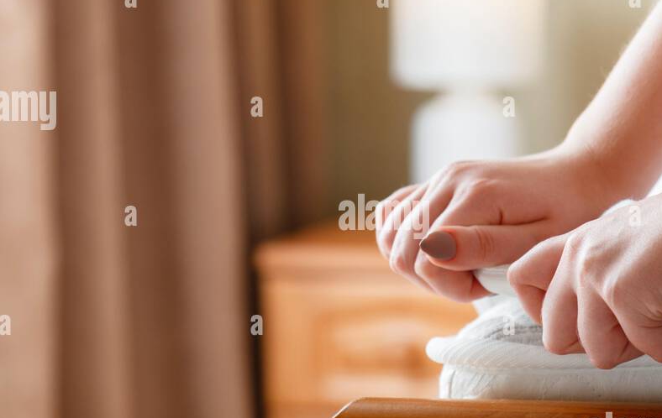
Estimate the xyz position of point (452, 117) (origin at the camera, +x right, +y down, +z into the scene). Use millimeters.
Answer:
(232, -174, 1868)

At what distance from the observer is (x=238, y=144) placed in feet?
6.06

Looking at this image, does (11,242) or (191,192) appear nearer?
(11,242)

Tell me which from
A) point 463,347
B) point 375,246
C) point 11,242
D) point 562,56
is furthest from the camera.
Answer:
point 562,56

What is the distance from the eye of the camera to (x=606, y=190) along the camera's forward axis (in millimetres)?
656

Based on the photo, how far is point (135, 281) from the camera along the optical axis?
1.75 meters

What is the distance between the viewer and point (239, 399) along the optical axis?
1.80 metres

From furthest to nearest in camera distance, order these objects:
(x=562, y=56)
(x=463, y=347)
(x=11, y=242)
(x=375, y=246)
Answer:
(x=562, y=56), (x=375, y=246), (x=11, y=242), (x=463, y=347)

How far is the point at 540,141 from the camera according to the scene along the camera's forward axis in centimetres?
214

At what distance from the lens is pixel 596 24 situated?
209 cm

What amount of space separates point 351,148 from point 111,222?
2.53 ft

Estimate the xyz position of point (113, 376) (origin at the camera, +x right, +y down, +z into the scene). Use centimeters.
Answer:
(-35, 27, 160)

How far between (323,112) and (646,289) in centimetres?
180

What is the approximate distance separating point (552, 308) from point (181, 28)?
138cm

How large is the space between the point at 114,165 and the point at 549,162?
1089 millimetres

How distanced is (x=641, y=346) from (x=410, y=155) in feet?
5.65

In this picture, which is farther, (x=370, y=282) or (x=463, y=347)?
(x=370, y=282)

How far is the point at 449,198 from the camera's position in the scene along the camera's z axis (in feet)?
2.05

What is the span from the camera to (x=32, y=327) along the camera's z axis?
144cm

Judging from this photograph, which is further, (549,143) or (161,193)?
(549,143)

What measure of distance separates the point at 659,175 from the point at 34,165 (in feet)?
3.30

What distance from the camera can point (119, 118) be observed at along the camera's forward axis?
1.69m

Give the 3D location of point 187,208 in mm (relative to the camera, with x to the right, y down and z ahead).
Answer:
(-259, 0, 1795)
